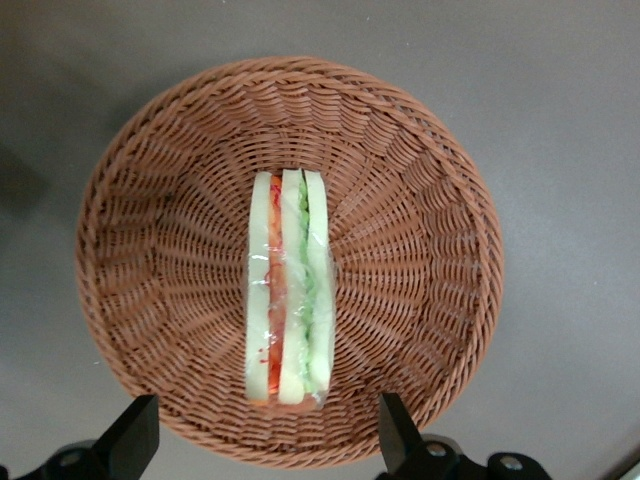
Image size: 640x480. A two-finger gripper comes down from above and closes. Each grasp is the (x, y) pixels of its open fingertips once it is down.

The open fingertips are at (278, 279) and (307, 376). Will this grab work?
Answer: No

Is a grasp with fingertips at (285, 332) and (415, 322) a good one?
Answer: No

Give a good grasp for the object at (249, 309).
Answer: [[240, 334], [347, 324]]

